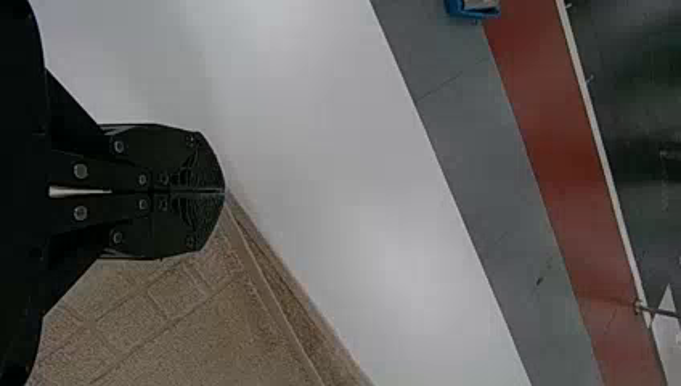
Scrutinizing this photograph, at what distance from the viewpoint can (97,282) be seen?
208 millimetres

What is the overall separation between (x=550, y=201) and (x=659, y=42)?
2.554 metres

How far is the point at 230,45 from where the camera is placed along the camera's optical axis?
258 mm

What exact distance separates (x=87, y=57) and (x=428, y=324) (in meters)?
0.363

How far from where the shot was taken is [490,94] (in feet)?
5.826

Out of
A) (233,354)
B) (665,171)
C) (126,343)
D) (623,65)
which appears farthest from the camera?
(665,171)

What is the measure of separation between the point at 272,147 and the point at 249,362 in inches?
6.42

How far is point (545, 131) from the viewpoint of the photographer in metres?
2.063

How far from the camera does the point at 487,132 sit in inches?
68.71

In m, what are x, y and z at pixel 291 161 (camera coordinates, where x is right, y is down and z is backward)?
(-0.040, -0.024, -0.283)

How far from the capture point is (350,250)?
0.311 metres

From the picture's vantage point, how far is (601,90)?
2522 millimetres

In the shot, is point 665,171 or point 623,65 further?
point 665,171

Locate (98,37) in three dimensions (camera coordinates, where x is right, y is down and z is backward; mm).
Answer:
(-151, -96, -215)

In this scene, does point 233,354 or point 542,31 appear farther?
point 542,31

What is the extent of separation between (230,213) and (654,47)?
4.355 m

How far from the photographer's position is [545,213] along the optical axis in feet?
6.653

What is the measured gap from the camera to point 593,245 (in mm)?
2355

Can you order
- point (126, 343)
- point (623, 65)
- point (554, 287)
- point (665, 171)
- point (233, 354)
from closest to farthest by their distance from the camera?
point (126, 343) → point (233, 354) → point (554, 287) → point (623, 65) → point (665, 171)

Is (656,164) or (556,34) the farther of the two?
(656,164)

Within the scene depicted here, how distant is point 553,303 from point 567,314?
0.198 m

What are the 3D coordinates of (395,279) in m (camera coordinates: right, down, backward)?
(0.054, 0.085, -0.339)

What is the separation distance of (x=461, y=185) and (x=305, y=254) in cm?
145.3
